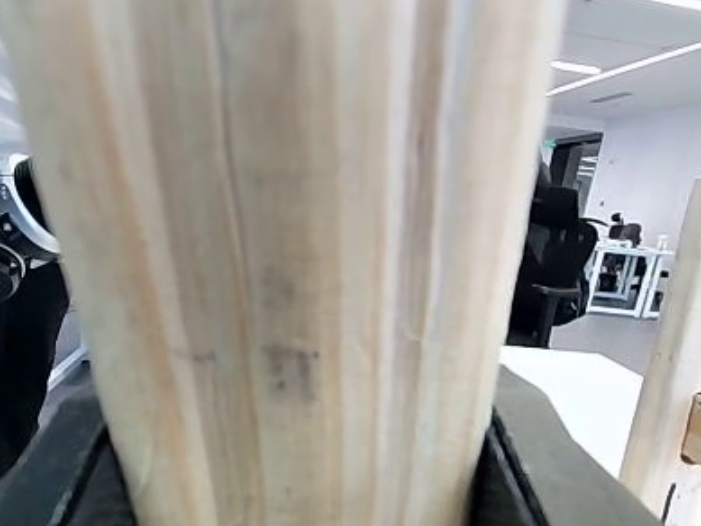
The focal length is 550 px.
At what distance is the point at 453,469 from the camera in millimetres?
64

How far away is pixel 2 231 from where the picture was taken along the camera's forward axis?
1.231ft

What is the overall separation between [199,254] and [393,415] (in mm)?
27

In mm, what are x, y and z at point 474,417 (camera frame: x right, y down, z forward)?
(14, 18, 63)

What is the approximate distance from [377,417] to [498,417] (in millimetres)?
19

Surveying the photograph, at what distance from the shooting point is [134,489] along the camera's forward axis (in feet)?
0.203

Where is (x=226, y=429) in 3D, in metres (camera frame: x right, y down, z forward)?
(-0.014, 0.018, 0.058)

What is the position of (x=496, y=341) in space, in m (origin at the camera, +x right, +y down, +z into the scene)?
(0.016, 0.009, 0.063)

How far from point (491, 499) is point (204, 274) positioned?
0.042 meters

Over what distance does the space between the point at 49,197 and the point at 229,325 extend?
0.023 meters

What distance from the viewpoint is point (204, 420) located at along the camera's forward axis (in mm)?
58

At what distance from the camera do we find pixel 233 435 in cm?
5.8

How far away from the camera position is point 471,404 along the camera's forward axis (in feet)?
0.204

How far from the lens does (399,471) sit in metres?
0.062

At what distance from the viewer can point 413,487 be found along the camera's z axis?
0.063 m

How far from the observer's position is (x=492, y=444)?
0.065 meters
